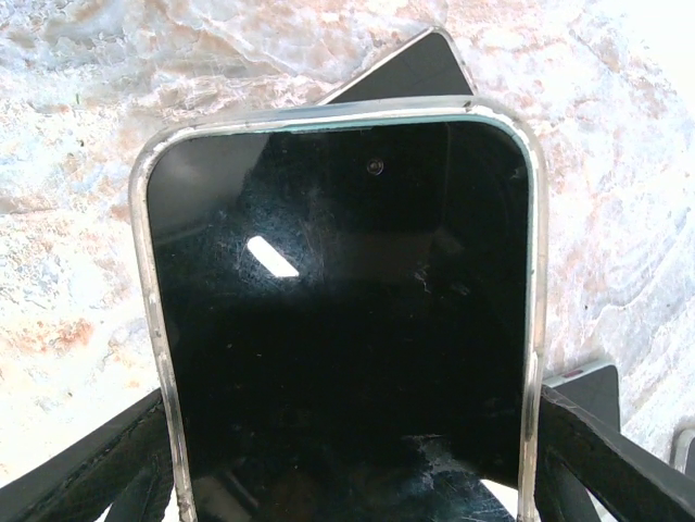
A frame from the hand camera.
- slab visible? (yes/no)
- yes
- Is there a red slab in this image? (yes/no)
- no
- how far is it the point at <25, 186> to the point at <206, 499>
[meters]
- 0.163 m
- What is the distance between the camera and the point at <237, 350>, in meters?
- 0.085 m
